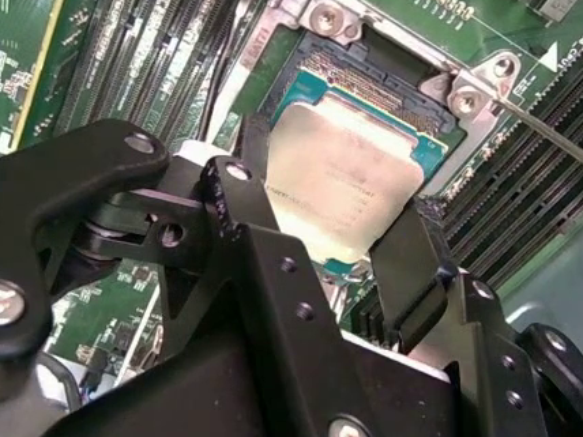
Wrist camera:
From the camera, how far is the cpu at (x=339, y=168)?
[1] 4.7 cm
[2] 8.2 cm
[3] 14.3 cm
3
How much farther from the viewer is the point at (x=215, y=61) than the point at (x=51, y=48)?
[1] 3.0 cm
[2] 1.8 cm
1
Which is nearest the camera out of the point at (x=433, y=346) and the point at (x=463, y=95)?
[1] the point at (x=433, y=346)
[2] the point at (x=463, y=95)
1
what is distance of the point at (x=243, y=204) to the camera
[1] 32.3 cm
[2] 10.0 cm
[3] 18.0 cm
2
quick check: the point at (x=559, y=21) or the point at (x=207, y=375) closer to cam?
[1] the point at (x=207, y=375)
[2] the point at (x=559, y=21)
1
